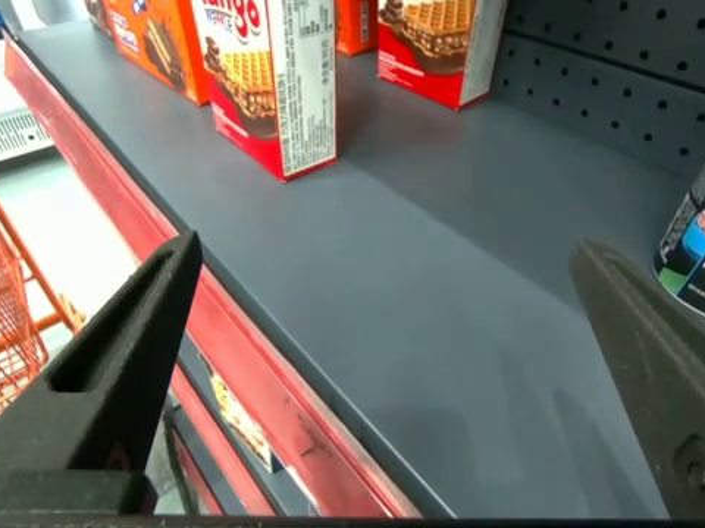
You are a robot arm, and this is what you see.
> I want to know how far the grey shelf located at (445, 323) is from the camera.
The camera is 24.4 centimetres from the grey shelf located at (445, 323).
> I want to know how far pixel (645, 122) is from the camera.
The camera is 37.4 centimetres from pixel (645, 122).
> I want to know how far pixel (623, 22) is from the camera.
The camera is 36.2 centimetres from pixel (623, 22).
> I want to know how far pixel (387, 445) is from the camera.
The camera is 19.9 centimetres from pixel (387, 445).
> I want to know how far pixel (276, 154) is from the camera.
The camera is 32.8 centimetres from pixel (276, 154).
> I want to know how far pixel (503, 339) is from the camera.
The camera is 23.6 centimetres from pixel (503, 339).
